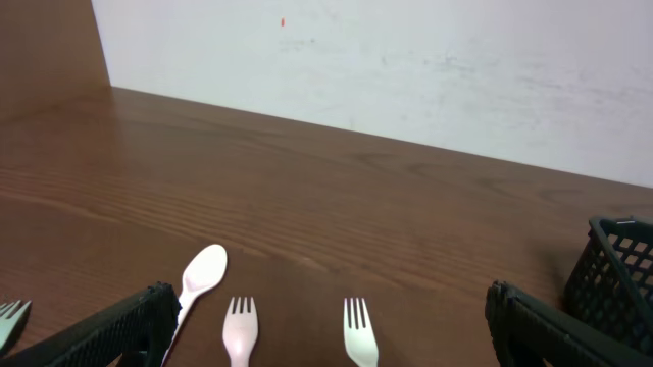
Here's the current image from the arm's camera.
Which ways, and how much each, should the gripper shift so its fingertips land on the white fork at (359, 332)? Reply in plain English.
Roughly 2.5 cm to the right, 15.2 cm down and 11.6 cm forward.
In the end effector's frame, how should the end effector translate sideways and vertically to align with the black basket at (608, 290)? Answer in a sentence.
Aligning the claw with the black basket at (608, 290) in gripper coordinates takes 22.2 cm to the right and 11.8 cm down.
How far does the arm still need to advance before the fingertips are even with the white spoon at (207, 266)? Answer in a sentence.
That'd be 16.6 cm.
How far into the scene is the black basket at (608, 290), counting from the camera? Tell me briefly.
Around 26.1 cm.
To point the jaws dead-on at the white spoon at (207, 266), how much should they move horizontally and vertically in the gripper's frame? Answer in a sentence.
The alignment correction needed for the white spoon at (207, 266) in the gripper frame is 11.1 cm to the left and 12.8 cm down.
